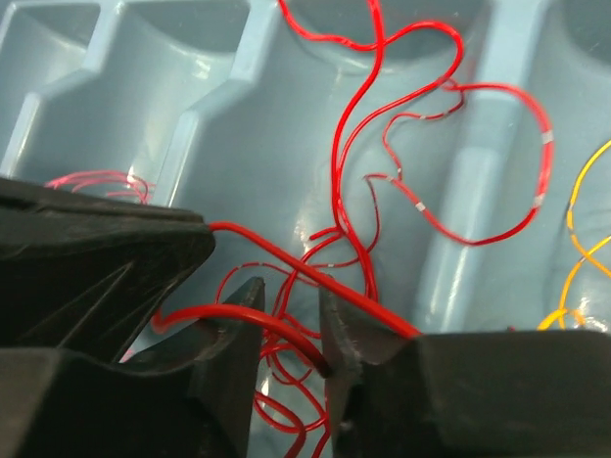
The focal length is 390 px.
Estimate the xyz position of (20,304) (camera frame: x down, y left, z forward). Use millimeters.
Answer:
(18, 67, 89)

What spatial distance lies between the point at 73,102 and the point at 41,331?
0.619 ft

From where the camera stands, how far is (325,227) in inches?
8.40

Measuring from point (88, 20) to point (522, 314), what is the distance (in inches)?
12.99

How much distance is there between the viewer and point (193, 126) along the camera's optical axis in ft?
0.563

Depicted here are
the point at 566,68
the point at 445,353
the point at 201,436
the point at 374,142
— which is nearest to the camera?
the point at 445,353

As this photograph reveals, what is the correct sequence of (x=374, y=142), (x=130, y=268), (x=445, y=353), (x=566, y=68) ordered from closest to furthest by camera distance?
1. (x=445, y=353)
2. (x=130, y=268)
3. (x=566, y=68)
4. (x=374, y=142)

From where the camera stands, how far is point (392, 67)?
21.3 centimetres

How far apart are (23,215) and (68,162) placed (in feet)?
0.584

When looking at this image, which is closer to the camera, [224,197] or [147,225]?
[147,225]

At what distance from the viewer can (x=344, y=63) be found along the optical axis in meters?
0.219

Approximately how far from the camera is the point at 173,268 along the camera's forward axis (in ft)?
0.445

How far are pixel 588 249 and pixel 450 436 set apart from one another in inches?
6.85

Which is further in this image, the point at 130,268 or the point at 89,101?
the point at 89,101

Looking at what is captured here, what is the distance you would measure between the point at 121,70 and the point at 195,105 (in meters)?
0.114

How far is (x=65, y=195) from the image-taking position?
10.7 centimetres

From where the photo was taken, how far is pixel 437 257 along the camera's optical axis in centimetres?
12.3

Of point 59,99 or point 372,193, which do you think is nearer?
point 372,193

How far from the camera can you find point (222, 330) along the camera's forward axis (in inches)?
3.54

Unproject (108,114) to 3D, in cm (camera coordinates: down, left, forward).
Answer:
(-7.5, 12.9, 25.3)

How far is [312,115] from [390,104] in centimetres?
4.4

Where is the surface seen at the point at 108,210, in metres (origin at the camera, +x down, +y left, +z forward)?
(-0.005, 0.058, 0.112)

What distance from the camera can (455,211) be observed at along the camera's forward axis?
0.123 meters
